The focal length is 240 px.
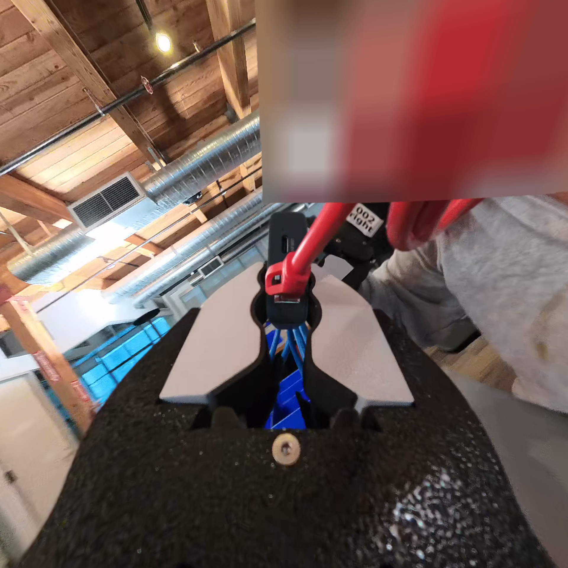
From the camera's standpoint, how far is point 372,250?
0.267m

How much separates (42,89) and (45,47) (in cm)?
31.4

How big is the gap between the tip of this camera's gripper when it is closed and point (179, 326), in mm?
74

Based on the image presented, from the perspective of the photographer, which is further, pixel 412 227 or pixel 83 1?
pixel 83 1

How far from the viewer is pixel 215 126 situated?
131.76 inches

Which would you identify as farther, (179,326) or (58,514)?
(179,326)

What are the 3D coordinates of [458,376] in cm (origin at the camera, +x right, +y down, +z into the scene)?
(31.1, 16.6, 42.6)

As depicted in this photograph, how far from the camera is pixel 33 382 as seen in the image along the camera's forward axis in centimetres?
394.4

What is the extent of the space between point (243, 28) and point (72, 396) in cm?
416.9

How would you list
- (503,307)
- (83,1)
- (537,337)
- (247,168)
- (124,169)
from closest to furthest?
(537,337) < (503,307) < (83,1) < (124,169) < (247,168)

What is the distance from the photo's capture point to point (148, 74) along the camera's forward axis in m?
2.278

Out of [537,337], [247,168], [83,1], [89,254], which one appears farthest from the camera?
[247,168]

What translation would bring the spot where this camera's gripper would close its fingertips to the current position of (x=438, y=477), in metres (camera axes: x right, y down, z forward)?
(0.029, 0.047, -0.098)

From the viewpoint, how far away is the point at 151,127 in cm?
276.6

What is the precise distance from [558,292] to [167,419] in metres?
0.314

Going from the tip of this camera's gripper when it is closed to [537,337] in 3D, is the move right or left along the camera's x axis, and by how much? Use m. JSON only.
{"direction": "right", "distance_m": 0.245}

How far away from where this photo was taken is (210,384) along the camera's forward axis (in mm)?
66

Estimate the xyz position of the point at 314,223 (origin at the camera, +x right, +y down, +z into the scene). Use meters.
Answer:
(0.010, -0.019, 0.075)

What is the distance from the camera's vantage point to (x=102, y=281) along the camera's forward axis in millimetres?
4957

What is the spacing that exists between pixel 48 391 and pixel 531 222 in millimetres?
6107

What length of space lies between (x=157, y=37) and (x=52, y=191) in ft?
6.530

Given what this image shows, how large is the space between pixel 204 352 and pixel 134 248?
15.158 ft

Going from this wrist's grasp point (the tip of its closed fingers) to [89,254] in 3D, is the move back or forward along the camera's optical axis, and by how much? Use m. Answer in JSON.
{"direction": "forward", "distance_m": 2.519}

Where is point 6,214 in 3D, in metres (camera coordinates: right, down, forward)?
(-2.987, -0.754, 2.570)

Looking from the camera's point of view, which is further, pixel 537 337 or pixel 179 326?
pixel 537 337

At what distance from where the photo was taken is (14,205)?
2.160 m

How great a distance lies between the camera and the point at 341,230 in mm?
268
